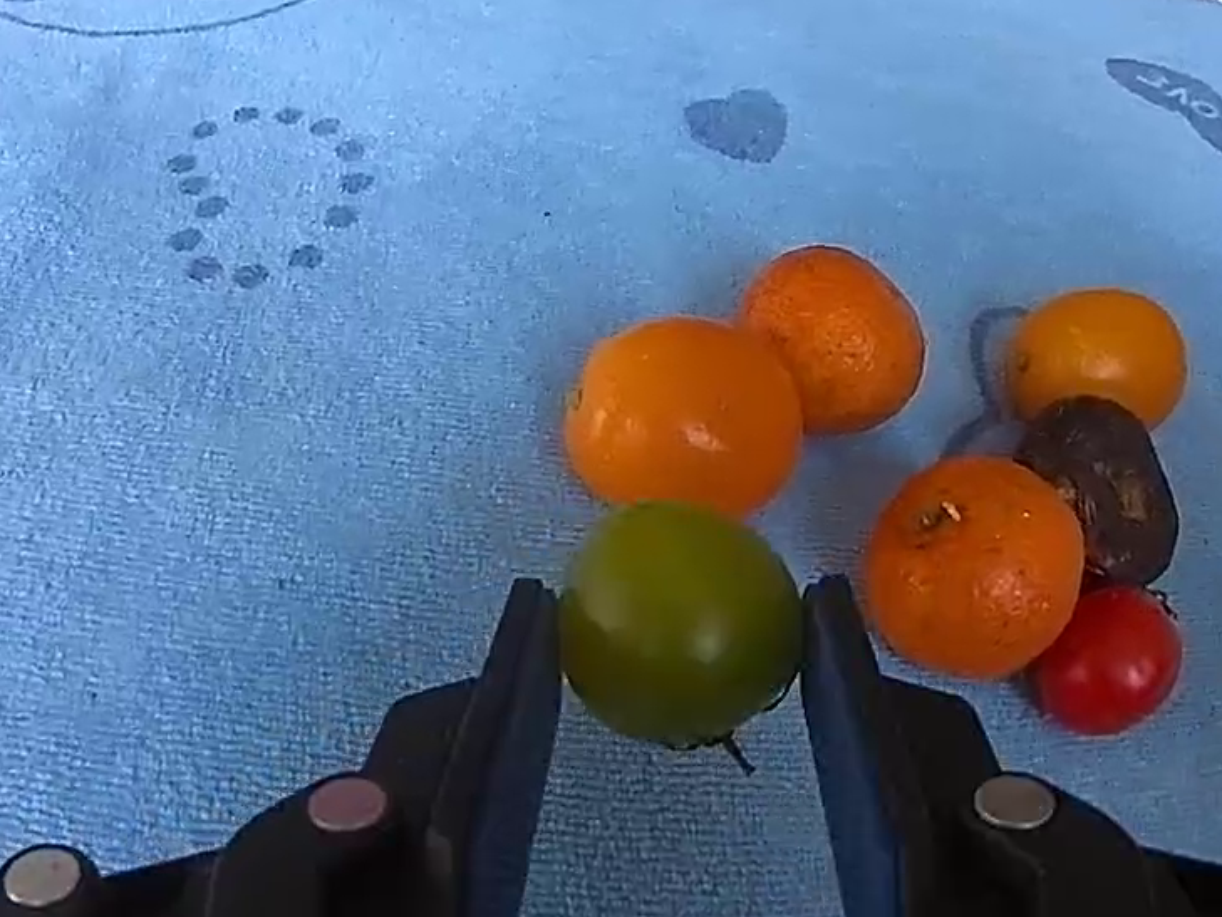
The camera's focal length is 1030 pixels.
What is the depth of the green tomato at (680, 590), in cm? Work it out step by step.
Physical size ≈ 2.9 cm
Edge pixels: (680, 503), (680, 750)
Size in the image = 750 − 503 = 247 px
Depth = focal length × physical size / size in the image = 1030 × 2.9 / 247 = 12.1 cm
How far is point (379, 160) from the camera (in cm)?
23.9
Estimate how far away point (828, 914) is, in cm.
13.9
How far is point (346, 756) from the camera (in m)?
0.139
